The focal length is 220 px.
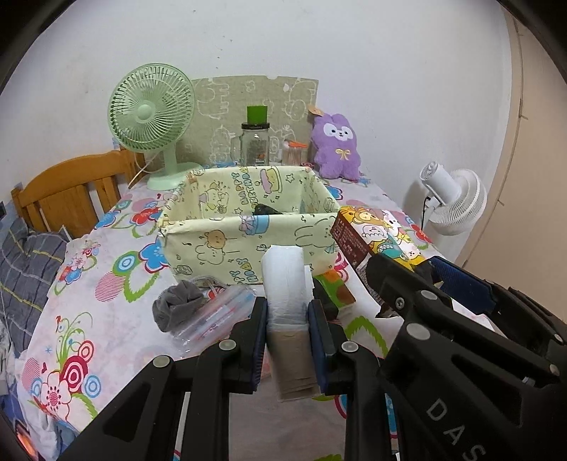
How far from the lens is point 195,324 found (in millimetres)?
189

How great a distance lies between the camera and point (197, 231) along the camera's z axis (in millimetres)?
193

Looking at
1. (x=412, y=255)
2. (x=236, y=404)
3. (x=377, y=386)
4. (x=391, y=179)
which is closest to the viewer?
(x=377, y=386)

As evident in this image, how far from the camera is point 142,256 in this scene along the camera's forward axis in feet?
0.941

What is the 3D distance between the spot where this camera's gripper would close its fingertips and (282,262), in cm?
2.6

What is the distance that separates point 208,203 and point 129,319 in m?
0.213

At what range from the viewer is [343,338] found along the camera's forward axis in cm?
8.1

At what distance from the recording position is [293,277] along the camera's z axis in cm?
12.4

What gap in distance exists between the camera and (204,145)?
0.593 metres

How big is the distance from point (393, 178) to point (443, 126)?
344 mm

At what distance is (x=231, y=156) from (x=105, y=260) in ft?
1.611

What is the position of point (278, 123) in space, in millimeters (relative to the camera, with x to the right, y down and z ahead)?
(-23, -379, 587)

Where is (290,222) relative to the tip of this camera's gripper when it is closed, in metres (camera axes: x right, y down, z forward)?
(0.005, -0.059, 0.077)

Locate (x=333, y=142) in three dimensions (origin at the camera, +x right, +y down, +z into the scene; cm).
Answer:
(13.0, -28.5, 53.4)

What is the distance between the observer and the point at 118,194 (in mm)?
603

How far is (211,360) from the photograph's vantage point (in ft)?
0.213

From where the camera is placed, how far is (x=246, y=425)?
13.7cm

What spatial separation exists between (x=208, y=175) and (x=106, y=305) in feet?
0.794

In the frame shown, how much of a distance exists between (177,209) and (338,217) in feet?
0.617

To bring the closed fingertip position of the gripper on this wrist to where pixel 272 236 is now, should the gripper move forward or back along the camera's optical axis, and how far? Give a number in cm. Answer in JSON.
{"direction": "forward", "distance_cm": 8.5}

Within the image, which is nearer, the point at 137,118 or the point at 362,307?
the point at 362,307

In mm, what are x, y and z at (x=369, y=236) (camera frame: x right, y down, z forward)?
(48, -7, 119)

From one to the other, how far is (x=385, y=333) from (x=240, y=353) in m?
0.200

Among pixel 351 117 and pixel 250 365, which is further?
pixel 351 117

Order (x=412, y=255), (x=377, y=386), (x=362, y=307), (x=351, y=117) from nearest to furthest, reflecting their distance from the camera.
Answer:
(x=377, y=386) → (x=412, y=255) → (x=362, y=307) → (x=351, y=117)

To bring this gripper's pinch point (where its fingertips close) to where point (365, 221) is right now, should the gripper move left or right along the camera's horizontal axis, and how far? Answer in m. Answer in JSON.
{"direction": "right", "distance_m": 0.050}

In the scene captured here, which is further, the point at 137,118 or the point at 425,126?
the point at 425,126
